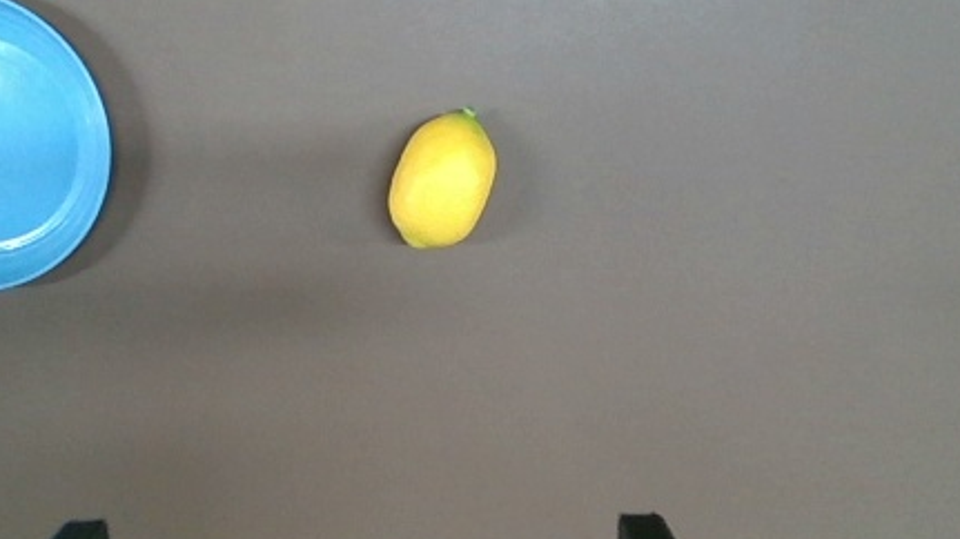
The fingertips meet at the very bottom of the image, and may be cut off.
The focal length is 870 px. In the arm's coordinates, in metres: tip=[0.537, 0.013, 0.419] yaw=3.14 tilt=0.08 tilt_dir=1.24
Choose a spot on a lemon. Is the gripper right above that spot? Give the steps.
Lemon: at (442, 188)
Going straight down, the gripper lands at: (415, 198)
Offset right in the image ≈ 0.016 m
Offset up in the image ≈ 0.007 m
Image right, in the arm's axes = (cos(yaw), sin(yaw)) = (cos(3.14), sin(3.14)) = (-1.000, 0.002)
Image up, in the arm's axes = (-sin(yaw), cos(yaw)) = (-0.002, -1.000)
Move = offset right × image right + offset up × image up = 0.016 × (-1.000, 0.002) + 0.007 × (-0.002, -1.000) = (-0.016, -0.007) m
New position = tip + move = (0.537, 0.013) + (-0.016, -0.007) = (0.521, 0.006) m
Distance to move = √((-0.016)² + (-0.007)²) = 0.017 m
Lined up (within 0.02 m)? 0.017 < 0.02, so yes
